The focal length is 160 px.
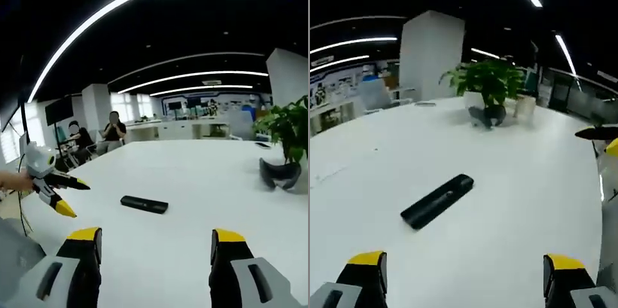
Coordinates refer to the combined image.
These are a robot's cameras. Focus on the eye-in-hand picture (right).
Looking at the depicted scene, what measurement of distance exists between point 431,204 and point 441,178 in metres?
0.084

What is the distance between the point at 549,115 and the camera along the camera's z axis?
109.4cm

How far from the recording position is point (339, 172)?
1.071 feet

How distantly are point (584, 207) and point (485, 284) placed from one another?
10.52 inches

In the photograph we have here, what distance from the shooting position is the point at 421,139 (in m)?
0.498

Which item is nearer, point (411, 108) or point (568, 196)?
point (568, 196)

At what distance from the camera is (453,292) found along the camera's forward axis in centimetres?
13.2

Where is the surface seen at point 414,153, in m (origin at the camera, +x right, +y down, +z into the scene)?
(-0.134, -0.004, 0.418)

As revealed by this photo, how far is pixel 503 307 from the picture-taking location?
0.113 m

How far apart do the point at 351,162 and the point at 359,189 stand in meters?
0.137

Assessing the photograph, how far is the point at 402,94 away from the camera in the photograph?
272.6cm

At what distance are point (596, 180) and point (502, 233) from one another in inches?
14.64

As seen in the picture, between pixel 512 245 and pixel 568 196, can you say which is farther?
pixel 568 196

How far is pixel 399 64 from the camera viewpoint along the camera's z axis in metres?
2.834

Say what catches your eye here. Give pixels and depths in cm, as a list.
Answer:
- potted plant [487, 80]: 61.5 cm
- white table [519, 208]: 26.1 cm
- remote control [437, 201]: 25.7 cm

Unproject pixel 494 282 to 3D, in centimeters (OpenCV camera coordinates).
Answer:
(3.7, 15.4, 14.4)

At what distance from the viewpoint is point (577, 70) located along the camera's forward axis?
11.273 feet

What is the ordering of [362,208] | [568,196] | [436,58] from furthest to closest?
[436,58], [568,196], [362,208]
